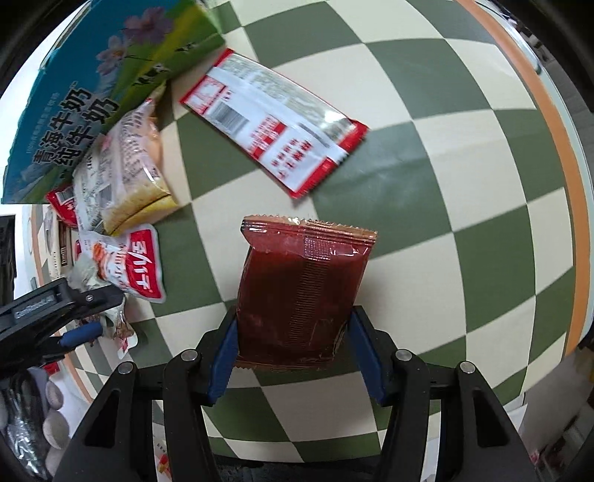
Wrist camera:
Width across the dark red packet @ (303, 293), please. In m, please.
0.05 metres.
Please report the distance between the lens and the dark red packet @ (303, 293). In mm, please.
98 millimetres.
